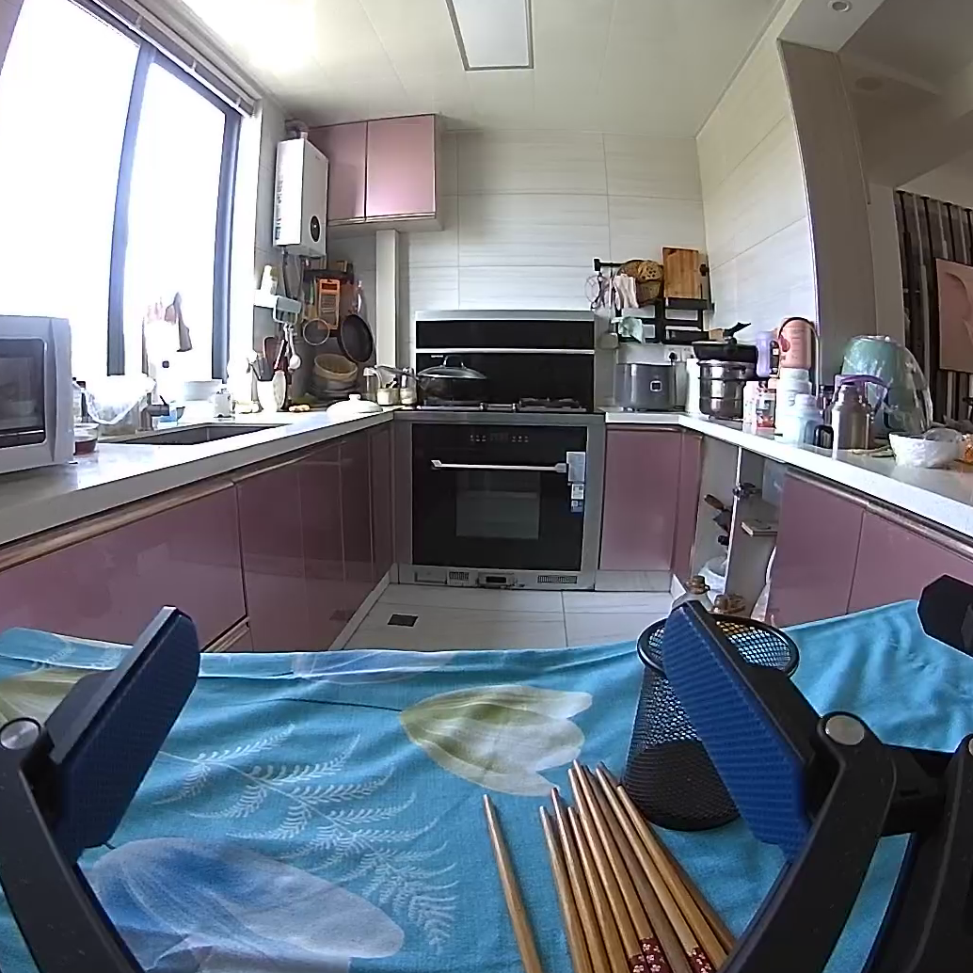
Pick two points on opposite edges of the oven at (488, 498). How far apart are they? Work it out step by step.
True span ~ 89.9 cm
Opposite edges: (397, 496), (601, 502)
Span in pixels = sqrt((601 - 397)**2 + (502 - 496)**2) = 204 px
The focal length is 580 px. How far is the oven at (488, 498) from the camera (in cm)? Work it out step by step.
Distance = focal length * true span / span in pixels = 580 * 89.9 / 204 = 255.6 cm
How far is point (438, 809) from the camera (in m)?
0.276
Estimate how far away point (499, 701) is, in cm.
38.9
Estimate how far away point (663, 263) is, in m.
2.745
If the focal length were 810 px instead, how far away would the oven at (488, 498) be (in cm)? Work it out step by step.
Distance = focal length * true span / span in pixels = 810 * 89.9 / 204 = 357.0 cm
